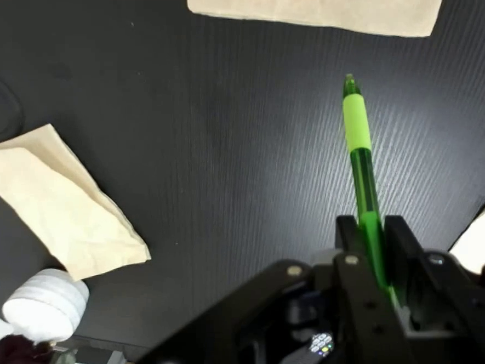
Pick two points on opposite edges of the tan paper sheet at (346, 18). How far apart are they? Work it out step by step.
Physical size ≈ 13.6 cm
Endpoints: (232, 18), (436, 18)
Size in the image = 436 − 232 = 204 px
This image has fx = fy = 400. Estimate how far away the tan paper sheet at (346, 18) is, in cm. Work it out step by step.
Depth = focal length × physical size ÷ size in the image = 400 × 13.6 ÷ 204 = 26.7 cm
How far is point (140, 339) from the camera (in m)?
0.553
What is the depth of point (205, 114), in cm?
32.7
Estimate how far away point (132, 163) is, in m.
0.367
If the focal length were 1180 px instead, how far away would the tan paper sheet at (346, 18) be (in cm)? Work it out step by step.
Depth = focal length × physical size ÷ size in the image = 1180 × 13.6 ÷ 204 = 78.7 cm
